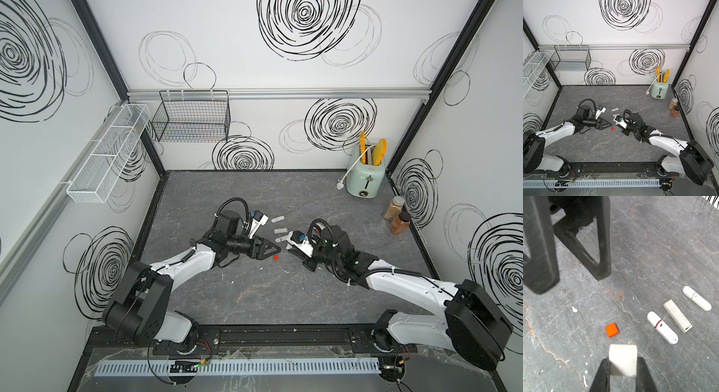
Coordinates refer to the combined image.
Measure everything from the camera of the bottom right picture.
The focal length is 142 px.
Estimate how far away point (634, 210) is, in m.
0.40
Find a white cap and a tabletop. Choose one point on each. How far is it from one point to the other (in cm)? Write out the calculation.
White cap: pixel (623, 353), depth ~ 8.9 cm
Tabletop: pixel (665, 234), depth ~ 37.0 cm
Offset across the image ~ 19.5 cm
Depth offset = 37.0 - 8.9 = 28.1 cm
Total distance = sqrt(offset across the image**2 + depth offset**2) = sqrt(19.5**2 + 28.1**2) = 34.2 cm
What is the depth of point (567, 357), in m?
0.20
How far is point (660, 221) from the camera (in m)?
0.39
